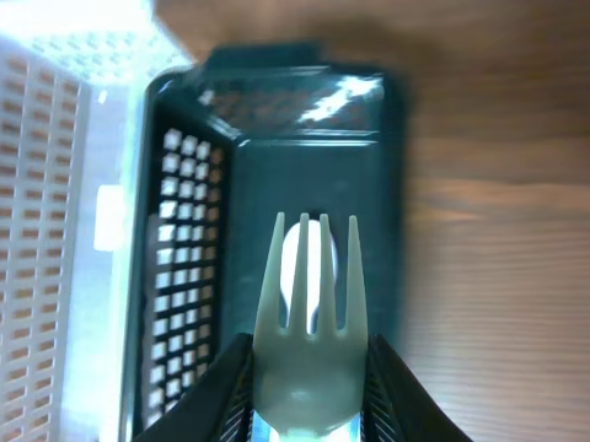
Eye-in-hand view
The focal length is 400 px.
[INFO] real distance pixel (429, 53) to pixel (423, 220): 0.10 m
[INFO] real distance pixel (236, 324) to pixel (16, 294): 0.14 m
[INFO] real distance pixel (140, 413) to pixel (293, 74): 0.17 m
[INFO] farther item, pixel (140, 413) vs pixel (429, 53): Pixel (429, 53)
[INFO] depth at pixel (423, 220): 0.24 m
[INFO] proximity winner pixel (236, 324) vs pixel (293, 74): Pixel (293, 74)
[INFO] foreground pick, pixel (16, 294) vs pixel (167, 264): Pixel (167, 264)
